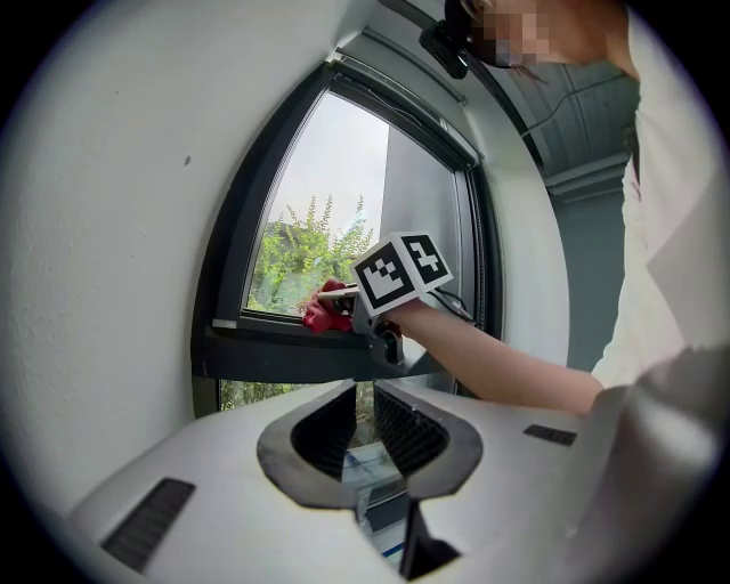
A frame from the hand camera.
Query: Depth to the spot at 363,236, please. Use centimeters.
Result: Maybe 45 centimeters.
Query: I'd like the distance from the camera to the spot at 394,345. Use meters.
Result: Approximately 0.21 meters.
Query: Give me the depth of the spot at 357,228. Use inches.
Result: Around 17 inches.
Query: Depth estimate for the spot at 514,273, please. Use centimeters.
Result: Looks like 48 centimeters.
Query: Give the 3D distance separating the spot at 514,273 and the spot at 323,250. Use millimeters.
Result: Roughly 628 millimeters.
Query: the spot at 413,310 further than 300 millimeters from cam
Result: nope
